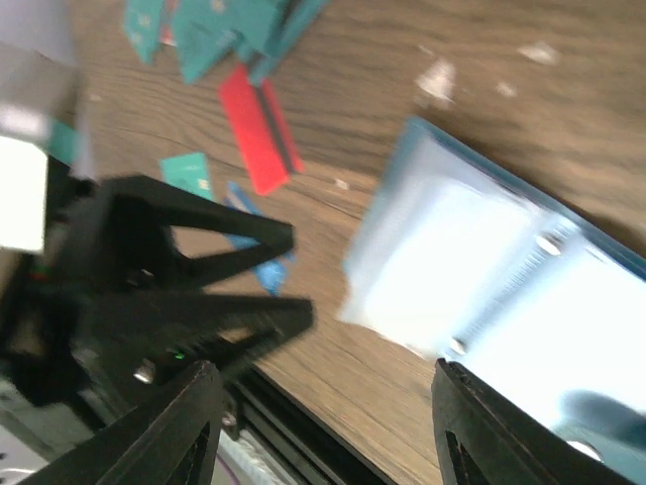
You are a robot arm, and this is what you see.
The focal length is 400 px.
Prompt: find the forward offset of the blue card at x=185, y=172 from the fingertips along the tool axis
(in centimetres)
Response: The blue card at x=185, y=172: 28.2 centimetres.

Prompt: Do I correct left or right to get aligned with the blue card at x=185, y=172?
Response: Left, as far as I can tell.

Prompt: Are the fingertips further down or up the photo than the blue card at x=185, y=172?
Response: The fingertips are further down in the photo.

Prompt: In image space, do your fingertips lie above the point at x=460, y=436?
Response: Yes.

